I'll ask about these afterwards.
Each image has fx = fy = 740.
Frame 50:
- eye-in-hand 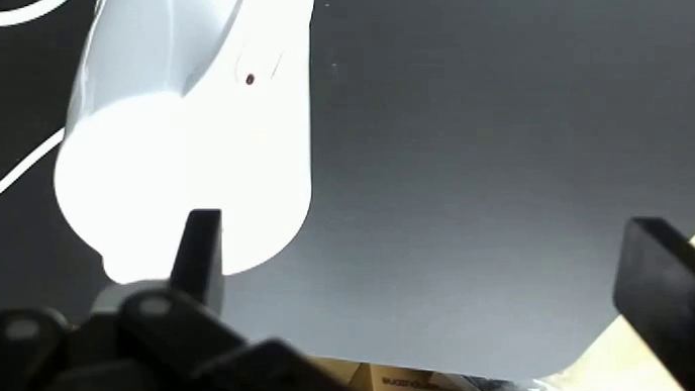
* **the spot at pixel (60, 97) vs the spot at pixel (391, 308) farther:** the spot at pixel (391, 308)
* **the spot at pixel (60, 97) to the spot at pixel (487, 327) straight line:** 0.470 m
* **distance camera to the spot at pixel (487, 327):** 0.763 m
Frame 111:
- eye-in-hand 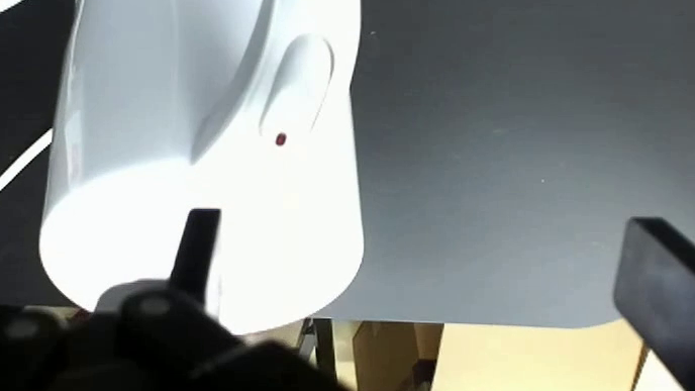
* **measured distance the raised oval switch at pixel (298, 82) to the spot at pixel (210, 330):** 0.129 m
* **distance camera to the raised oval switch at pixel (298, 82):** 0.225 m
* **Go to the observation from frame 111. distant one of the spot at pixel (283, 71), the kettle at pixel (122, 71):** the kettle at pixel (122, 71)
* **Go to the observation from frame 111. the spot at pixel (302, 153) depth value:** 0.240 m
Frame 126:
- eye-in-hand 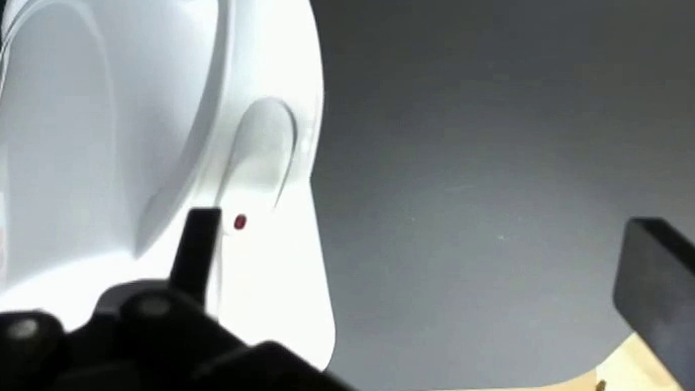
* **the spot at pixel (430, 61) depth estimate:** 0.404 m
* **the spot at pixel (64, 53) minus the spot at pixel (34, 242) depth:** 0.055 m
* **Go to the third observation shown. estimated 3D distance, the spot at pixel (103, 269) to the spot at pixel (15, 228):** 0.038 m
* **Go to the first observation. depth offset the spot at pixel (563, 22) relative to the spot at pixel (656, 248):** 0.360 m
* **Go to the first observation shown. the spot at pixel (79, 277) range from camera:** 0.658 m
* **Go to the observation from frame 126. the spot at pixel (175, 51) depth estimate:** 0.260 m
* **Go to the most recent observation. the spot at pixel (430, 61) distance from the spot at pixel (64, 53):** 0.204 m
